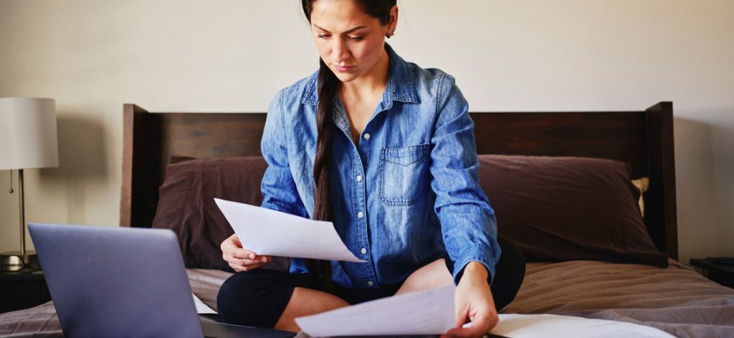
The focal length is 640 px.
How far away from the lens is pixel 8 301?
7.22 ft

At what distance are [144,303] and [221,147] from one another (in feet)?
5.36

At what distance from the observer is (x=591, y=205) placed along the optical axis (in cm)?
207

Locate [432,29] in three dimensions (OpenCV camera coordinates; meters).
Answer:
(0.25, -0.54, 2.47)

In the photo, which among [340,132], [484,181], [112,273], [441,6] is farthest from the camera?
[441,6]

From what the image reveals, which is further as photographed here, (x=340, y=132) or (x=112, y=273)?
(x=340, y=132)

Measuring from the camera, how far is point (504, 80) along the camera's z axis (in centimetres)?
247

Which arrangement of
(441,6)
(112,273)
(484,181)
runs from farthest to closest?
(441,6) → (484,181) → (112,273)

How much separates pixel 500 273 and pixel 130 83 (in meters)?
1.85

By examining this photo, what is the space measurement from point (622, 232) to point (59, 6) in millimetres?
2246

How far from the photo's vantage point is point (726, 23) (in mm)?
2438

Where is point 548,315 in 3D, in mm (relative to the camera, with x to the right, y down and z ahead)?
(309, 249, 1081)

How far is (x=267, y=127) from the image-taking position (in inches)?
53.7

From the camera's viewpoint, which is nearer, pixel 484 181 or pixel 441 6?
pixel 484 181

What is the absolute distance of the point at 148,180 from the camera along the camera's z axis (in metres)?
2.43

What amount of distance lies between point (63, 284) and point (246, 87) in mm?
1658

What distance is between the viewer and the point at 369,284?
127cm

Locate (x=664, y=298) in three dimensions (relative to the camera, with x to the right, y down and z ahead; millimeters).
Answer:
(672, 292, 1438)

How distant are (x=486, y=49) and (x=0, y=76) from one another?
1.92 m

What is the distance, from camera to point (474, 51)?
247cm

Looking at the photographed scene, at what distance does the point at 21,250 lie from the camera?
232cm

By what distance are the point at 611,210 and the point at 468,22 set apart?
91 cm
